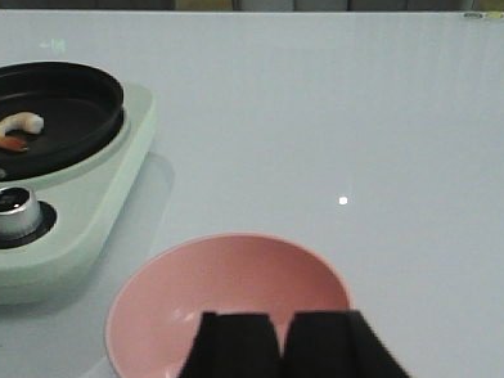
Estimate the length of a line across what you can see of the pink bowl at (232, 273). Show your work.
Physical span ≈ 13.0 cm
Edge pixels: (109, 354), (315, 254)
Span in pixels = √((315 − 109)² + (354 − 254)²) = 229 px
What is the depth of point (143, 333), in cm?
37.2
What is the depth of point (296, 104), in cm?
66.9
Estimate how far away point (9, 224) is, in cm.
39.5
